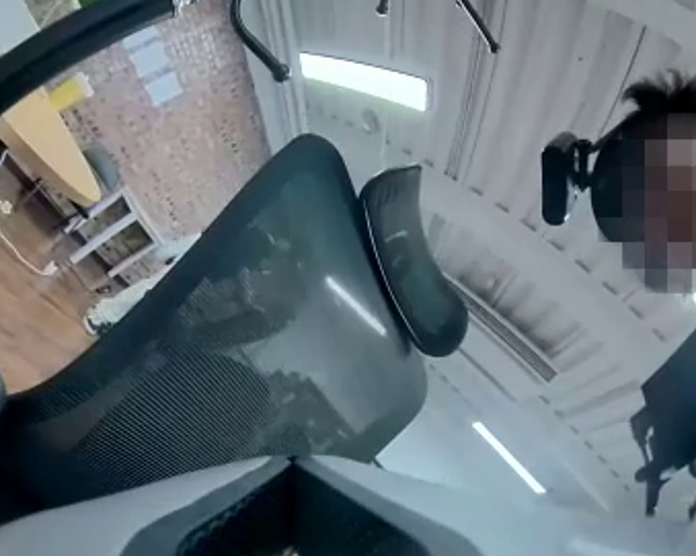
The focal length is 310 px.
<question>Looking at this photo, what's the depth of the spot at column 442, row 189?
a: 1.32 meters
b: 2.42 meters</question>
<answer>b</answer>
<question>Depth estimate for the headrest at pixel column 417, row 261, please.
a: 0.24 meters
b: 0.11 meters
c: 0.52 meters</question>
<answer>c</answer>
<question>So how far away from us is the spot at column 393, row 122 in this picture?
a: 2.46 meters
b: 1.49 meters</question>
<answer>a</answer>
